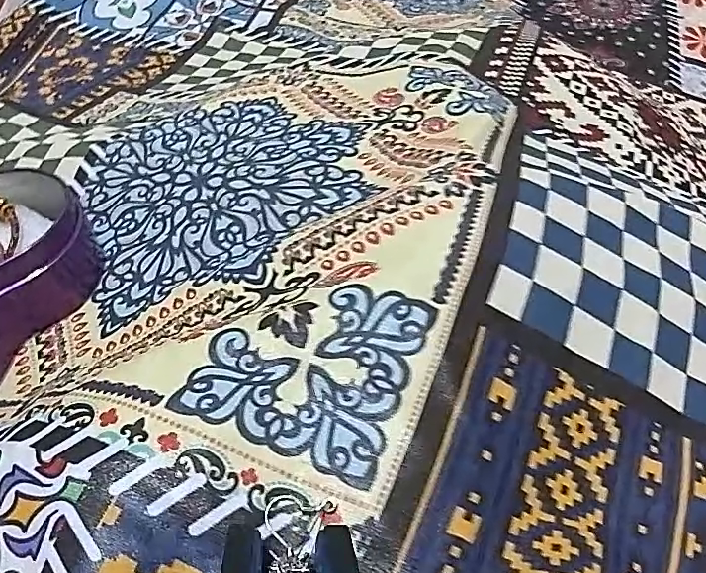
Question: Looking at this photo, is the surface at x=693, y=547 farther from the camera than the purple heart-shaped tin at x=21, y=306? True or false?
Answer: False

Question: What is the distance between the camera and the bedspread at x=594, y=257?
Answer: 18.0 centimeters, roughly.

Question: What's the camera depth reading for the surface at x=320, y=568?
Answer: Maybe 10.0 centimeters.

Question: Can you see whether the surface at x=360, y=431 or the surface at x=326, y=62 is farther from the camera?
Answer: Farther: the surface at x=326, y=62

Question: Let me know the depth of the surface at x=421, y=243.
Answer: It's roughly 17.0 centimeters from the lens.

